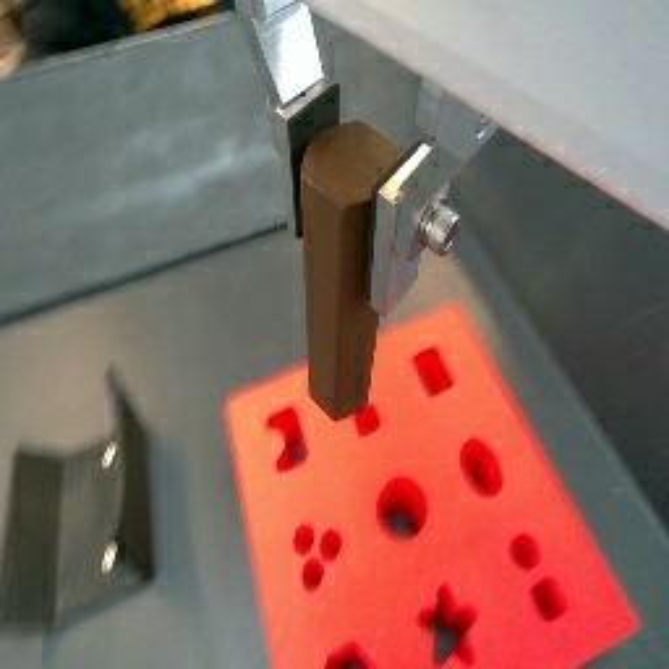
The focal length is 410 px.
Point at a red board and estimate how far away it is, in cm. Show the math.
Position in the image: (429, 526)
Edge pixels: (259, 590), (551, 470)
Apparent size = √((551 - 259)² + (590 - 470)²) = 316 px
Actual size ≈ 22.9 cm
Depth = focal length · actual size / apparent size = 410 · 22.9 / 316 = 29.7 cm
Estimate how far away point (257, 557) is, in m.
0.293
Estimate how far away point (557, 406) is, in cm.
39.3
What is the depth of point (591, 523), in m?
0.339
